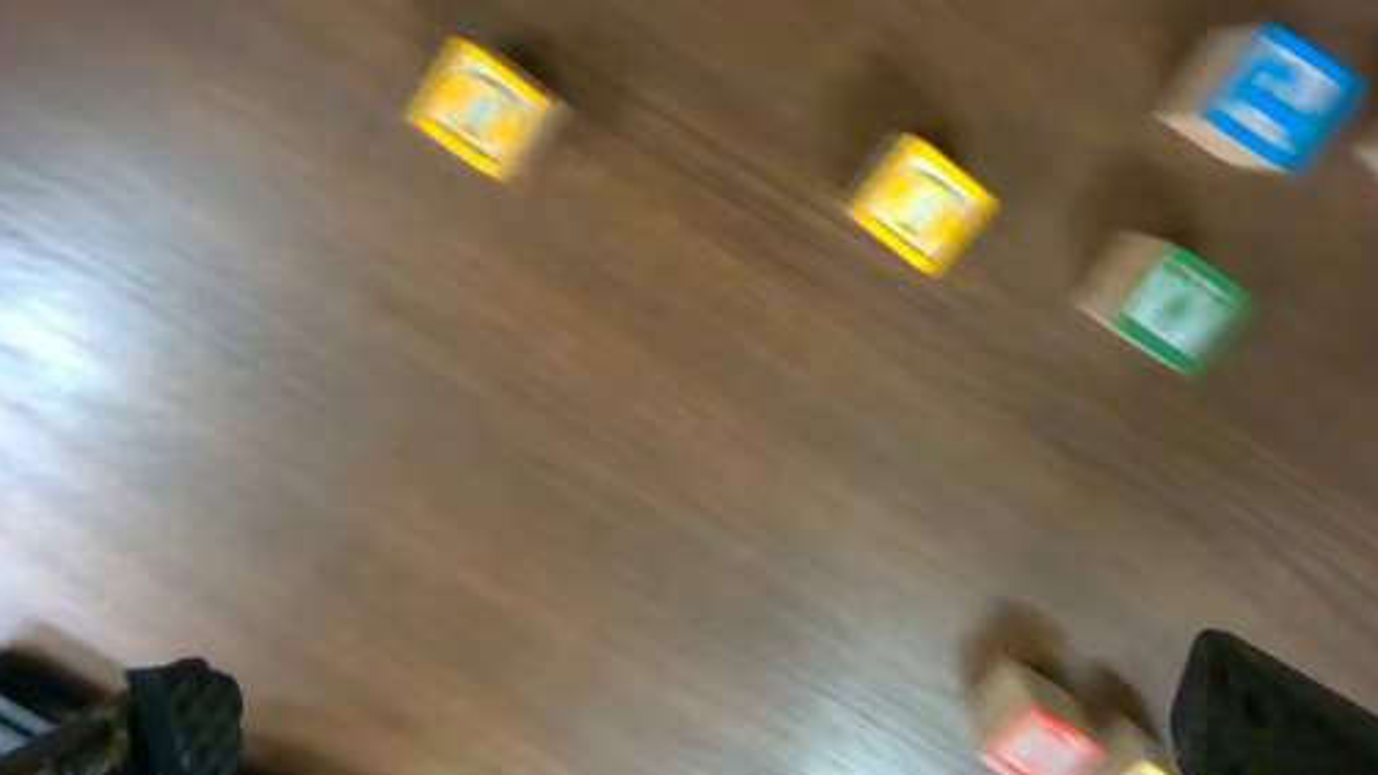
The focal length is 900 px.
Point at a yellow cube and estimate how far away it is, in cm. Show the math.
Position in the image: (486, 111)
Edge pixels: (455, 155), (513, 67)
Apparent size = √((513 − 455)² + (155 − 67)²) = 105 px
True size ≈ 3.2 cm
Depth = focal length × true size ÷ apparent size = 900 × 3.2 ÷ 105 = 27.4 cm
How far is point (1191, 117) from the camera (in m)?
0.268
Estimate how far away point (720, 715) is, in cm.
36.3
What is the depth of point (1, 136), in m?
0.321
